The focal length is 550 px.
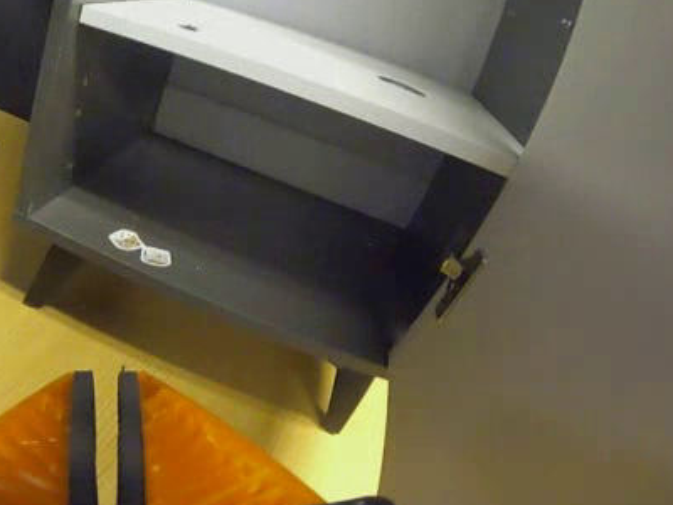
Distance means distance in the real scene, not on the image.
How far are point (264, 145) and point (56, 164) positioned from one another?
0.275 meters

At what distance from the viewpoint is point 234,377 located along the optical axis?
0.508 metres

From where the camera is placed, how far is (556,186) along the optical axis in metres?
0.306

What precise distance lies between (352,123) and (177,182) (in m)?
0.215

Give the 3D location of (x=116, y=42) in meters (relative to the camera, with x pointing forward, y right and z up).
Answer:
(0.406, -0.184, 0.207)

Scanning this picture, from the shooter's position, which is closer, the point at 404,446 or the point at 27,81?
the point at 404,446

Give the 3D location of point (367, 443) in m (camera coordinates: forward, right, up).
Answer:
(0.514, 0.048, -0.212)

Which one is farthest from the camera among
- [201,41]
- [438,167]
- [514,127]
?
[438,167]

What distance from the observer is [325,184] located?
64.5cm

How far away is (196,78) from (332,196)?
0.228m

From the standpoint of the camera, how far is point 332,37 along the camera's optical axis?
564 millimetres

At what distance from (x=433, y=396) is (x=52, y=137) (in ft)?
1.173

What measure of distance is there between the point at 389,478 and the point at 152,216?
0.330 m

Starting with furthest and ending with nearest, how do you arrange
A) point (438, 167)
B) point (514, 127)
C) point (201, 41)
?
point (438, 167) → point (514, 127) → point (201, 41)

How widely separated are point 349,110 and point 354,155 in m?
0.294

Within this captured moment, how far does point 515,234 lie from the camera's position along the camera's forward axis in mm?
332

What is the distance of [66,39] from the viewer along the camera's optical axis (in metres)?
0.326

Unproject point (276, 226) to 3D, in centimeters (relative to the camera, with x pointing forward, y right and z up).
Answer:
(55.0, -6.1, 3.0)

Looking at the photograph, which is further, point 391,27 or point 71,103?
point 391,27

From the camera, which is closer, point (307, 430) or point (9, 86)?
point (307, 430)

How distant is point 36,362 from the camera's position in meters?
0.404

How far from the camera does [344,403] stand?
49.8 cm

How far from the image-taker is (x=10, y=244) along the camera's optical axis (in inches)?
19.46
